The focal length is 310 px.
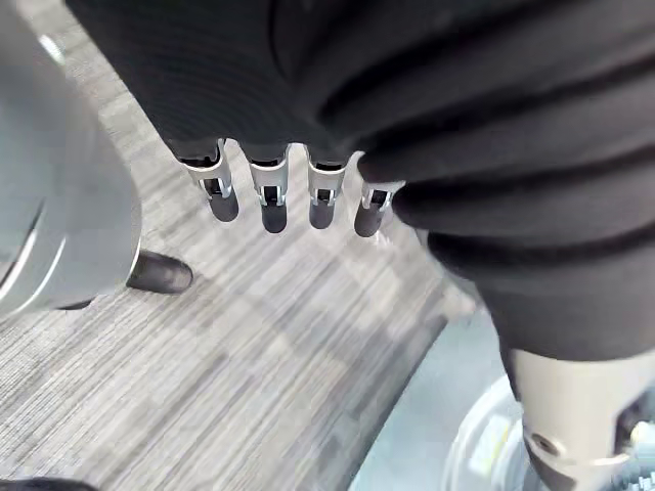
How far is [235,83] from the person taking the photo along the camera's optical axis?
0.175 ft

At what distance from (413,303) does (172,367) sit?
54.2 cm

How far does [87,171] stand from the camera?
0.166 meters

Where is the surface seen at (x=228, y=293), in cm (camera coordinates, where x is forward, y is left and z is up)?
(58.6, 20.1, -7.0)

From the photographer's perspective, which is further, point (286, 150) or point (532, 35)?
point (286, 150)

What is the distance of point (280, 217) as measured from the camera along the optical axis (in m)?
0.165

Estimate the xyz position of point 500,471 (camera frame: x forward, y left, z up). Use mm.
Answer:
(435, -237, -305)

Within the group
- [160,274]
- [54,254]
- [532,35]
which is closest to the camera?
[532,35]

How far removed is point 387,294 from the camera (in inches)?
29.30

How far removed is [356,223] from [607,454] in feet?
0.420

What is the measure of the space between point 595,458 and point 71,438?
63.7cm

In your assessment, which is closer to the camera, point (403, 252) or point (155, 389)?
point (155, 389)

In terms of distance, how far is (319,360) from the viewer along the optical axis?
0.645 m

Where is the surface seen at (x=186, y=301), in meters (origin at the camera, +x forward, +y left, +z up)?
(0.553, 0.264, -0.081)

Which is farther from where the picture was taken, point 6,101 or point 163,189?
point 163,189

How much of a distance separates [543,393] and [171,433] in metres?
0.603

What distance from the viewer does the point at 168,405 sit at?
0.518 m

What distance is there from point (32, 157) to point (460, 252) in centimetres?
17.4

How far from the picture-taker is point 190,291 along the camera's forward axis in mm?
559

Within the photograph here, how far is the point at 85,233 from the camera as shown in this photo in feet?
0.570

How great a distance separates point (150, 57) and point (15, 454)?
650 millimetres

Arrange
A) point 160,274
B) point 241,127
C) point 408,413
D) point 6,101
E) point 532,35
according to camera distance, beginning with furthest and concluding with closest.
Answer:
point 408,413 → point 160,274 → point 6,101 → point 241,127 → point 532,35

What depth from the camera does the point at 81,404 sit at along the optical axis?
0.471 meters
